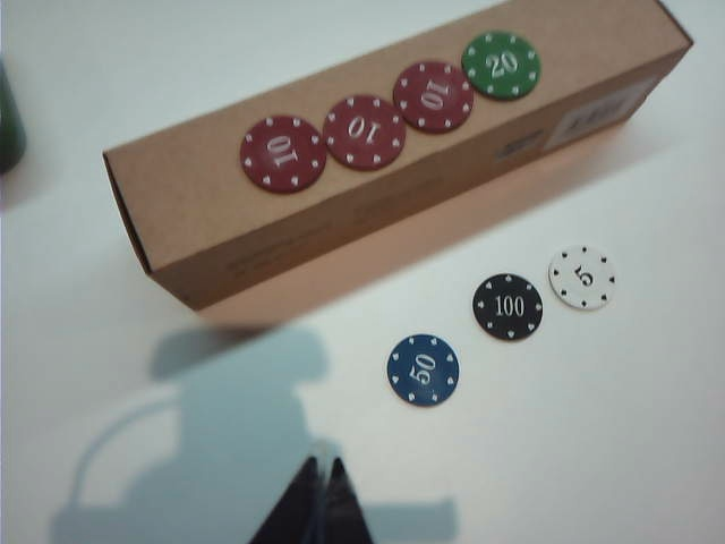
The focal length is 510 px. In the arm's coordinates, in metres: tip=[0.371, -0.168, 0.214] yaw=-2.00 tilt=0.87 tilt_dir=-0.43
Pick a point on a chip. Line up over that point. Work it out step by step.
Chip: at (421, 367)
Where the gripper would land: (349, 473)
Offset right in the picture ≈ 0.037 m
Offset up in the picture ≈ 0.054 m
Picture right, in the arm's axes = (cos(yaw), sin(yaw)) = (cos(-2.00), sin(-2.00)) = (-0.416, -0.909)
Picture up, in the arm's axes = (-sin(yaw), cos(yaw)) = (0.909, -0.416)
Move = offset right × picture right + offset up × picture up = 0.037 × (-0.416, -0.909) + 0.054 × (0.909, -0.416) = (0.034, -0.056) m
Goal = tip + move = (0.371, -0.168) + (0.034, -0.056) = (0.405, -0.224) m
Distance to move = √(0.034² + (-0.056)²) = 0.066 m
Lined up already (within 0.02 m)? 0.066 ≥ 0.02, so no
